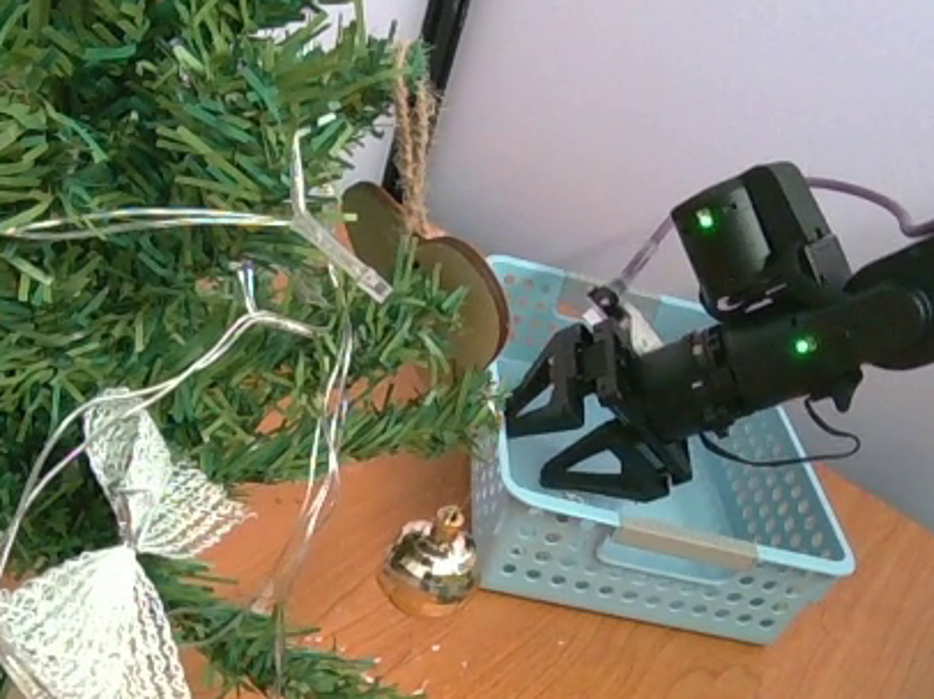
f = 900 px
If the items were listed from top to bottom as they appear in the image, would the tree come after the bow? no
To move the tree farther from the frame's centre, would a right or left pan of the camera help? right
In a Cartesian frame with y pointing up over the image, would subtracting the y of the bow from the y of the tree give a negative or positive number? positive
